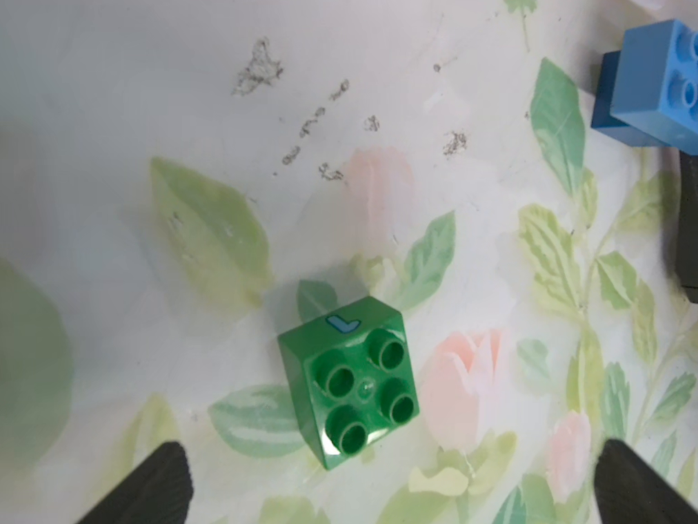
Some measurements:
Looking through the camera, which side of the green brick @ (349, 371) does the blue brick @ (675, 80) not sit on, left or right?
left
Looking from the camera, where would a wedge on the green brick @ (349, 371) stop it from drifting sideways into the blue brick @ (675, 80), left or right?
right
